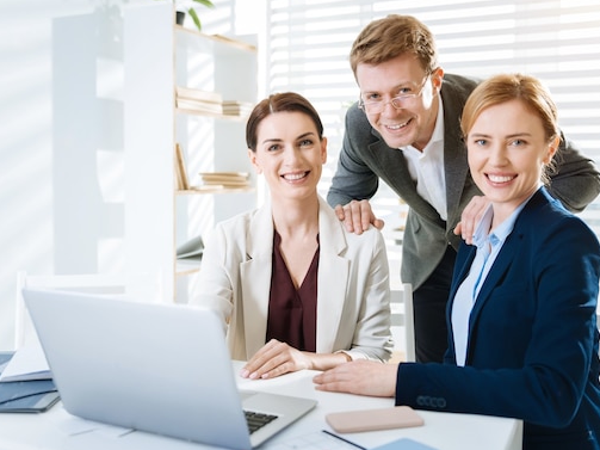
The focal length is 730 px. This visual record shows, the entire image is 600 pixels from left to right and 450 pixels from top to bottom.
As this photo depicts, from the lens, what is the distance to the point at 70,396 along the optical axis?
1143 mm

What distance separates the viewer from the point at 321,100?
4198 millimetres

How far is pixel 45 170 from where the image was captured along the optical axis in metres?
3.21

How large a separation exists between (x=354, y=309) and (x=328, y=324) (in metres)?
0.09

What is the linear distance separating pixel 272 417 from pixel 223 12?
3.61 metres

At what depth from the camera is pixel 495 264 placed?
1.36 metres

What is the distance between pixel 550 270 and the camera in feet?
4.04

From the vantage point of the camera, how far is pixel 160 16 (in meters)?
3.29

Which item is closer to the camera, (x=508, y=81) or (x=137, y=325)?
(x=137, y=325)

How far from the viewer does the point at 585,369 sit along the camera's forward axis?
46.2 inches

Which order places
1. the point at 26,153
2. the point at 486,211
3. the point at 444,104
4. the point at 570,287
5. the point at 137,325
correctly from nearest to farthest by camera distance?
the point at 137,325 → the point at 570,287 → the point at 486,211 → the point at 444,104 → the point at 26,153

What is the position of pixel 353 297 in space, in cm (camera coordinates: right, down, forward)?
(14, 18, 184)

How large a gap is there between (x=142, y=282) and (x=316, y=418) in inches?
46.3

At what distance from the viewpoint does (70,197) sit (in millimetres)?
3345

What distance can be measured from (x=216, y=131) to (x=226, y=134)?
63 mm

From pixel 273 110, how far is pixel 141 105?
1.67 meters

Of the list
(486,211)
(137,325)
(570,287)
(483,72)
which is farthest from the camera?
(483,72)

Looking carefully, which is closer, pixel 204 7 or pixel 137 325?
pixel 137 325

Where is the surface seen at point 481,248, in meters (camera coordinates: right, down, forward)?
(0.37, 0.05, 1.48)

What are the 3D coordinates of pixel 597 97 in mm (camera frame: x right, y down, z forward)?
(1453, -624, 3561)

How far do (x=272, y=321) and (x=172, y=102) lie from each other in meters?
1.72

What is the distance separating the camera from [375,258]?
1.87m

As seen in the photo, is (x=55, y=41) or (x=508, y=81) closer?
(x=508, y=81)
